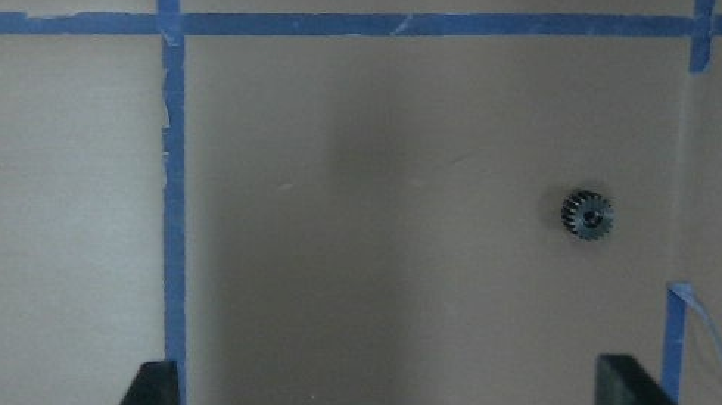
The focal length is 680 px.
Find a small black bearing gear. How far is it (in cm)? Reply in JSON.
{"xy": [585, 209], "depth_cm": 31.9}
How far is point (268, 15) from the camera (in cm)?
30.8
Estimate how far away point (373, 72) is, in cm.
31.4
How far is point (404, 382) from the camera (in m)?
0.333
